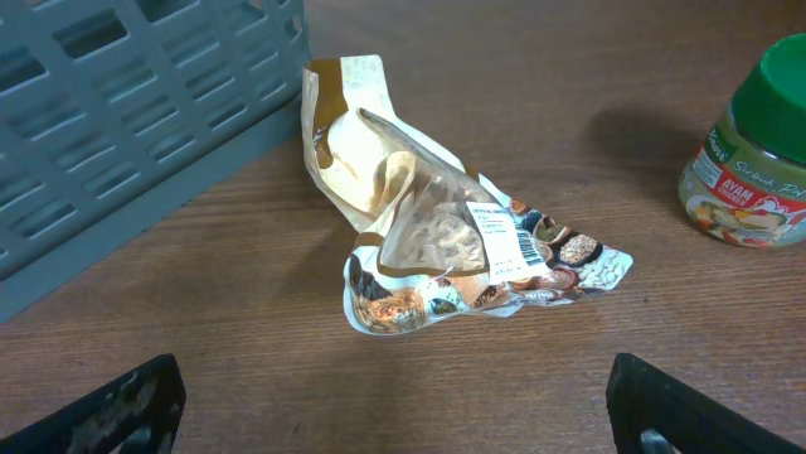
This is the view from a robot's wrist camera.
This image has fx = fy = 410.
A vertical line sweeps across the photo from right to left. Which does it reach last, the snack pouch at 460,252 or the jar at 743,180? the snack pouch
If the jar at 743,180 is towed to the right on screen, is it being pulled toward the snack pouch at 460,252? no
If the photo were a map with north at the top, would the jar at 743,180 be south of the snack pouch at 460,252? no
